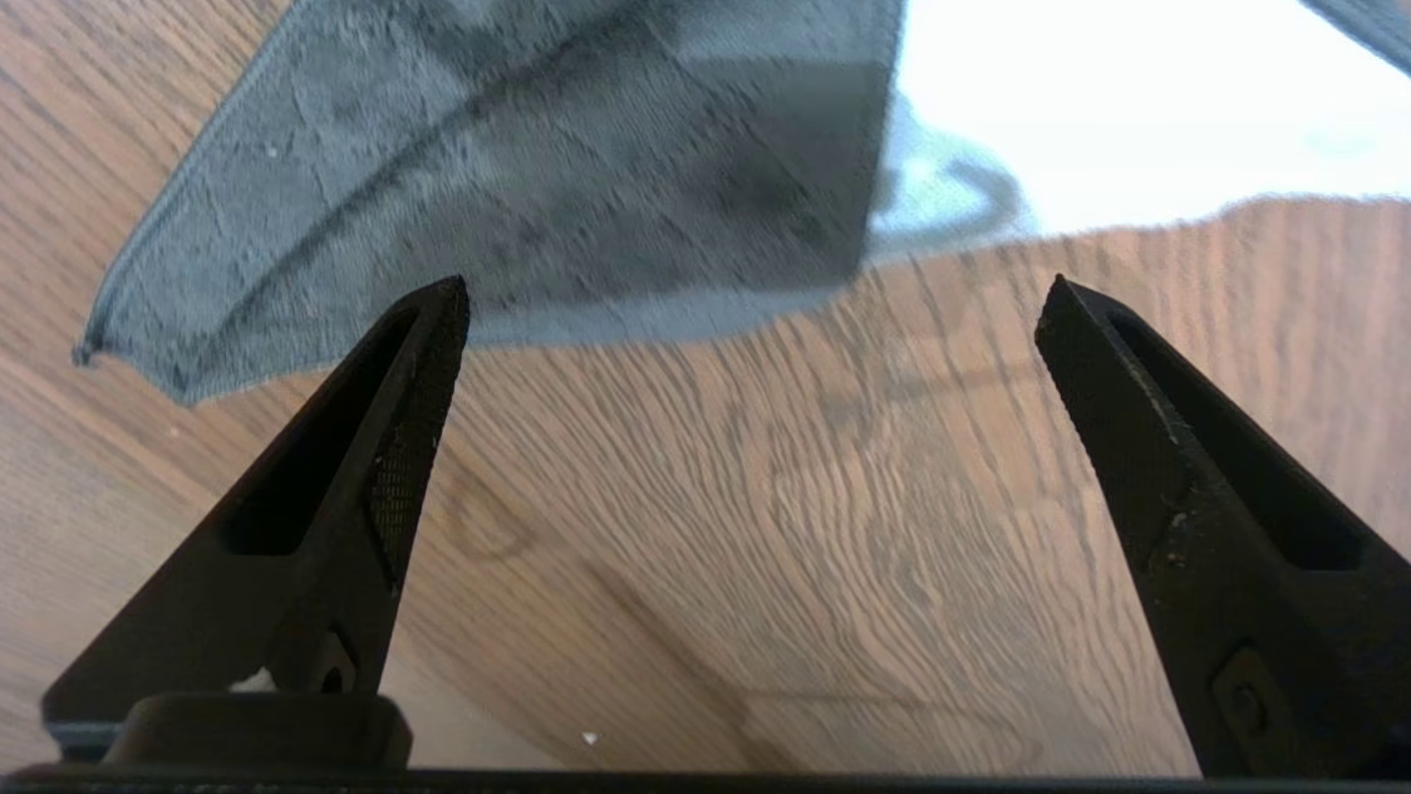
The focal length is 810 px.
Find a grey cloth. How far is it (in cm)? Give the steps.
Location: (556, 104)
Edge pixels: (193, 145), (878, 145)
Span in pixels = 878 - 193 = 685 px
Actual span ≈ 15.8 cm
Depth = focal length · actual span / span in pixels = 810 · 15.8 / 685 = 18.7 cm
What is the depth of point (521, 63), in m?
0.172
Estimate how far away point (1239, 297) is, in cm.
22.9
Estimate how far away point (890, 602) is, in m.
0.326
